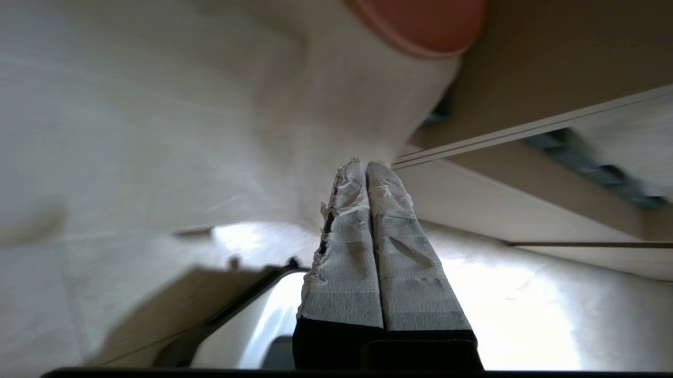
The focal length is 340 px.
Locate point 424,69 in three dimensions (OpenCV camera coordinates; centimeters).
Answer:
(8.6, -12.4, 33.8)

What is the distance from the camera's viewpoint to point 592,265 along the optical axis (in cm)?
147.6

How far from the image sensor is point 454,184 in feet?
1.85

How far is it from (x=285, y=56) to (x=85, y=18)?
0.14 metres

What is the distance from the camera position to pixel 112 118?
10.50 inches

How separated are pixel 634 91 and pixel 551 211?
45.2 centimetres

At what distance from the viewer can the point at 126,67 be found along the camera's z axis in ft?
0.80

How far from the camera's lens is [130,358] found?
0.60m

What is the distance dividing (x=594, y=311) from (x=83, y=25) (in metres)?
1.86

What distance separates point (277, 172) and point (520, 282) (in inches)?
44.21

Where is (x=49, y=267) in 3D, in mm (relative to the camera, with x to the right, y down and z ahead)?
(-457, 118, 536)

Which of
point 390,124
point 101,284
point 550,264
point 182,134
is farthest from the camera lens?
point 550,264

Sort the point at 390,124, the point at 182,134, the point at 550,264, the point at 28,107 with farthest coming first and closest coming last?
1. the point at 550,264
2. the point at 390,124
3. the point at 182,134
4. the point at 28,107

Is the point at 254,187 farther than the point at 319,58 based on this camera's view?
Yes

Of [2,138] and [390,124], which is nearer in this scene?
[2,138]

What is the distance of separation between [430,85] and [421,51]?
4.6 centimetres

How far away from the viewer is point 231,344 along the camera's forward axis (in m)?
0.46

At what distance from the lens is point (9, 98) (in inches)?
9.18

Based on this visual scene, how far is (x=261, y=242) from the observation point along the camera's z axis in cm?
73.8

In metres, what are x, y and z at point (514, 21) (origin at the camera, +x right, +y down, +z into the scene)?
(0.193, -0.188, 0.370)

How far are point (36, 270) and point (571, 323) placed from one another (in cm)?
166.9

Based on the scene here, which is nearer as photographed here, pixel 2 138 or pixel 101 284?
pixel 2 138

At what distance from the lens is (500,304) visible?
1124 millimetres
